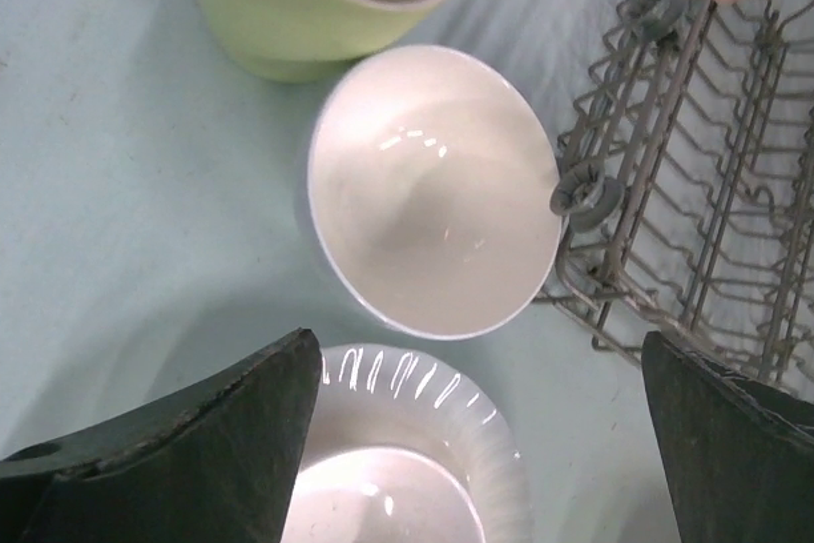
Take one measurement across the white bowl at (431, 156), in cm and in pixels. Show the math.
Physical span: about 11.5 cm
Opposite edges: (422, 45), (444, 338)
Span in pixels = sqrt((444 - 422)^2 + (338 - 45)^2) = 294 px
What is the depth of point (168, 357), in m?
0.221
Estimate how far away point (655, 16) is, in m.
0.287
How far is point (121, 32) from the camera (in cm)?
21.8
